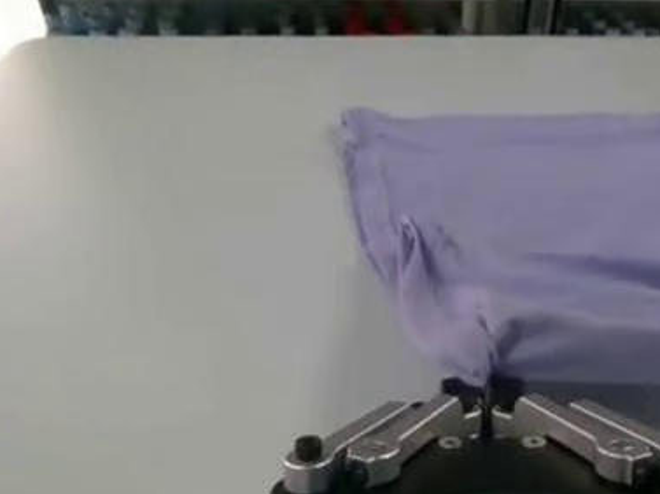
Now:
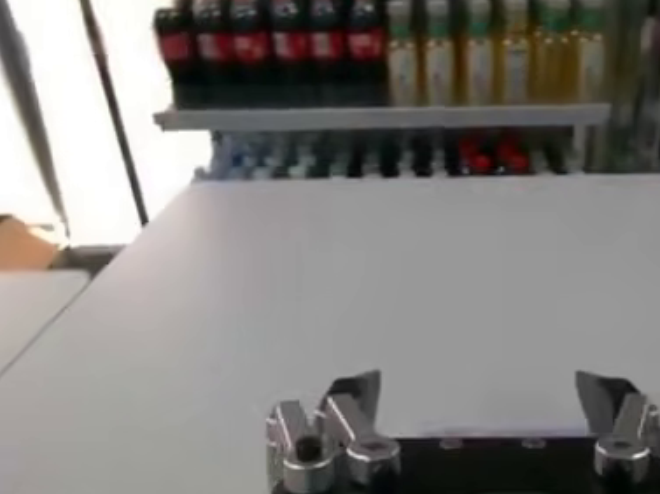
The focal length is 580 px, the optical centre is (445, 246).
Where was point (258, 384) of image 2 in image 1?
[155, 249]
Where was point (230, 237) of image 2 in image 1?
[92, 98]
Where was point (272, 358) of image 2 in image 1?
[168, 222]
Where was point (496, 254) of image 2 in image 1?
[406, 113]
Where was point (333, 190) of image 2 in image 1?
[213, 48]
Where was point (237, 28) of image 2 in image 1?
out of view
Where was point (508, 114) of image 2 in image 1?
out of view
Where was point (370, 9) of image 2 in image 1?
out of view
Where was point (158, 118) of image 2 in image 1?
out of view
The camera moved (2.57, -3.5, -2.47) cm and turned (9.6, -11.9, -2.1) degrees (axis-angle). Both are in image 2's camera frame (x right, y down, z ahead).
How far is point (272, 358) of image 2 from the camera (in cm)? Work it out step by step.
Match in image 1: (168, 222)
Lens distortion: small
With the camera's turn undone = (168, 222) rotated by (-9.6, 11.9, 2.1) degrees = (303, 311)
Shift in y = 311 − 358 = -47 px
Pixels from centre = 311 − 246 = 65 px
Depth = (focal length × move down − pixels from centre × move ahead) / shift = (580 × (-3.5) − 65 × (-2.47)) / (-47) = (-2030 − (-160.55)) / (-47) = -1869.45 / (-47) = 39.8 cm
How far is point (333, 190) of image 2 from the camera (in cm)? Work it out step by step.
Match in image 1: (213, 48)
Lens distortion: small
With the camera's turn undone = (213, 48) rotated by (-9.6, 11.9, 2.1) degrees = (355, 154)
Shift in y = 154 − 190 = -36 px
Pixels from centre = 154 − 246 = -92 px
Depth = (focal length × move down − pixels from centre × move ahead) / shift = (580 × (-3.5) − (-92) × (-2.47)) / (-36) = (-2030 − 227.24) / (-36) = -2257.24 / (-36) = 62.7 cm
